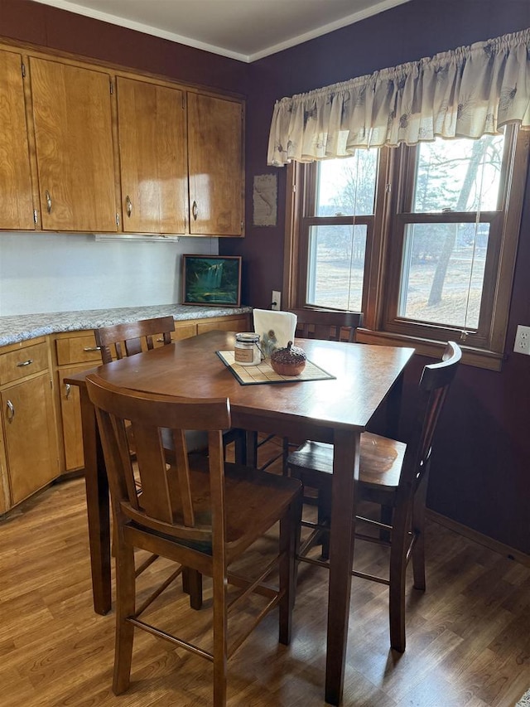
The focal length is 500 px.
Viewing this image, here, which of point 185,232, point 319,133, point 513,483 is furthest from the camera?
point 185,232

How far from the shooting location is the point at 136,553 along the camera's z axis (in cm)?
230

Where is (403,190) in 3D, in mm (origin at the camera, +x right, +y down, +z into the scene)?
(740, -870, 2660)

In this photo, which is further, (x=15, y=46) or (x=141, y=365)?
(x=15, y=46)

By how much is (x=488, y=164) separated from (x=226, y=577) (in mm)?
2076

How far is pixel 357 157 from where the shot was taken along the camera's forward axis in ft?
9.53

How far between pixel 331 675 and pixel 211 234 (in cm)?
278

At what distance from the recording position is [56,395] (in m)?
2.74

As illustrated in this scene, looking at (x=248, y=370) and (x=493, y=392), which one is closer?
(x=248, y=370)

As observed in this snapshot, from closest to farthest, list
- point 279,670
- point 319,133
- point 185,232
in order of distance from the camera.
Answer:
point 279,670 < point 319,133 < point 185,232

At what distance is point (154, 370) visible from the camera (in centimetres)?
185

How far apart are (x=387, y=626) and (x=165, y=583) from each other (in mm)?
832

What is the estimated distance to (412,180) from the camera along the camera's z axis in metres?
2.62

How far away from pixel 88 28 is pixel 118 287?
4.95 ft

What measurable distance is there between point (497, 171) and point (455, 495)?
1.55 meters

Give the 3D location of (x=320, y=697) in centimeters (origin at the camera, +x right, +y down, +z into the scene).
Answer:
(17, 107, 155)

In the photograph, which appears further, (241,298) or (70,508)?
(241,298)

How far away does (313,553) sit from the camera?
2248 millimetres

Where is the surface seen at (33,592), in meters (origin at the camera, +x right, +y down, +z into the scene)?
(-0.93, 0.96, 2.00)

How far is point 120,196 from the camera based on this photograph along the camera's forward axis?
3.05 metres

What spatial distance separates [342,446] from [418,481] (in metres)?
0.51

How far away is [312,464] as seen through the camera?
190 cm

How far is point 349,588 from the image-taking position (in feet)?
4.86
